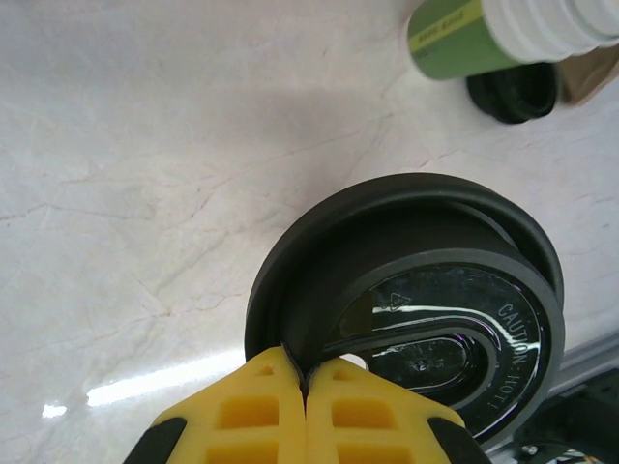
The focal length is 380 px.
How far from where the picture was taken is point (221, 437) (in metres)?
0.059

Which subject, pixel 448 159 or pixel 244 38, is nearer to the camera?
pixel 244 38

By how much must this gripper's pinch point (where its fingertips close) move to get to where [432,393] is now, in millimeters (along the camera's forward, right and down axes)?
(10, 34, 9)

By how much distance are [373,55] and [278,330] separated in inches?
11.12

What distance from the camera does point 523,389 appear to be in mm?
101

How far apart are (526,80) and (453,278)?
0.357 metres

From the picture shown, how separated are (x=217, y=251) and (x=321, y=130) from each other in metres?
0.123

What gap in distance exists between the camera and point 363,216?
86 millimetres

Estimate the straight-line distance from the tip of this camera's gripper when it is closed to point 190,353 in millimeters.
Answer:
204

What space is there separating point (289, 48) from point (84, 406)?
28.7 centimetres

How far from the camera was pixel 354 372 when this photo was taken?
0.261 ft

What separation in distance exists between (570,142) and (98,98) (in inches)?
18.28

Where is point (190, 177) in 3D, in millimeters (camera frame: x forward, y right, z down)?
(261, -78, -38)

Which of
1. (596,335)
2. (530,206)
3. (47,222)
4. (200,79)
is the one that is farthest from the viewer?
(596,335)

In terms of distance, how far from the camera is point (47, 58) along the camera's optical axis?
0.223 m

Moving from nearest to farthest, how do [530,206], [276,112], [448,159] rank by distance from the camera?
[276,112] → [448,159] → [530,206]

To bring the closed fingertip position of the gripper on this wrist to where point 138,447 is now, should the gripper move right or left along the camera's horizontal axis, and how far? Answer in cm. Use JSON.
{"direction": "left", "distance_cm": 2.6}

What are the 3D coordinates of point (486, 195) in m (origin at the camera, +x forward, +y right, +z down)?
(0.088, 0.042, -0.009)

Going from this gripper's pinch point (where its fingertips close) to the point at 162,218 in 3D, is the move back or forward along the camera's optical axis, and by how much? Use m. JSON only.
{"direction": "forward", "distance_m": 0.163}

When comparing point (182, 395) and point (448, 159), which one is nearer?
point (182, 395)

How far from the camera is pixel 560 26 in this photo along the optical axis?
0.205m

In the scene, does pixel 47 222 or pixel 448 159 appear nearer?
pixel 47 222

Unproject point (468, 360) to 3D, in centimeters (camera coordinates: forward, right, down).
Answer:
(10.0, 4.3, 3.4)

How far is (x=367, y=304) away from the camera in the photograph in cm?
8.4

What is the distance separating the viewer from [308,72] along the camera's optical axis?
0.948 ft

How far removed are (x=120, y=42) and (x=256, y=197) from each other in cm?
13.2

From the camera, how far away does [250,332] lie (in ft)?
0.312
